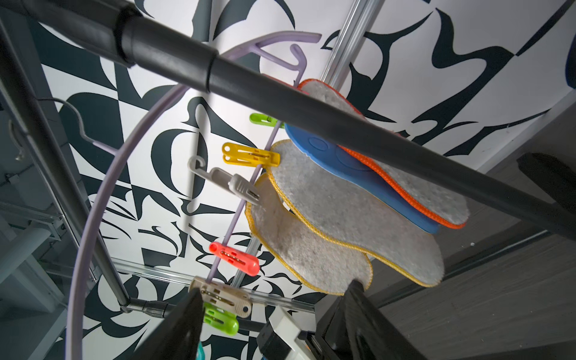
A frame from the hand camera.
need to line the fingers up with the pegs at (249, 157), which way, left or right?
Left
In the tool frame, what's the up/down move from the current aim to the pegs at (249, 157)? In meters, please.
0.022 m up
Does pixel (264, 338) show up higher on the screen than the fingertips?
No
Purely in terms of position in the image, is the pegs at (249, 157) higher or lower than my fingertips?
Higher
